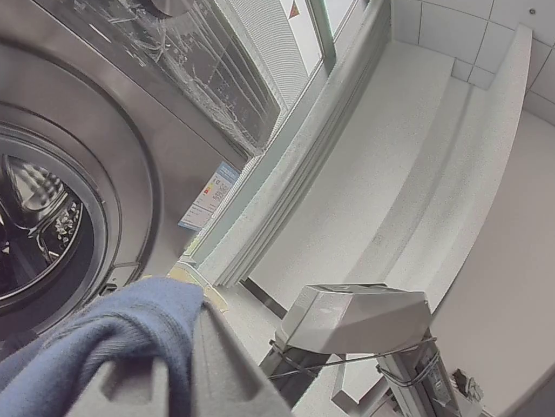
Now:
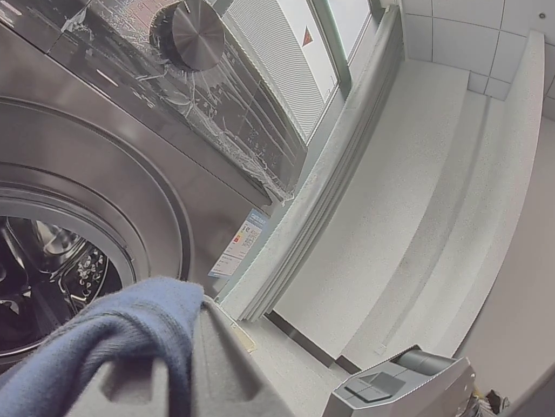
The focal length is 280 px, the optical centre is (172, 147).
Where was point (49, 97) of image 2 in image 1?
[29, 37]
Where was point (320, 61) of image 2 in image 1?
[306, 34]
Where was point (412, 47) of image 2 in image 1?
[399, 29]
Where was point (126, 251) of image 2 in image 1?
[96, 192]
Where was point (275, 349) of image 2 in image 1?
[249, 315]
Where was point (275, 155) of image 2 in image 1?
[246, 109]
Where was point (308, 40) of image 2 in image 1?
[295, 13]
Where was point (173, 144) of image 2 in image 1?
[143, 88]
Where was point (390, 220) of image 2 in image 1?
[365, 196]
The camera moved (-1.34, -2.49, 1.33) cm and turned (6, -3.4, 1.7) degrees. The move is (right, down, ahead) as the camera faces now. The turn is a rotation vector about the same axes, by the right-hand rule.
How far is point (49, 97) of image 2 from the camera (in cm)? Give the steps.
In image 1: (29, 37)
Lens distortion: too large to triangulate
Depth by eye ≈ 18.1 cm
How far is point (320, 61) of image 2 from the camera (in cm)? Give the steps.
In image 1: (306, 34)
Lens distortion: too large to triangulate
Depth by eye ≈ 183.2 cm
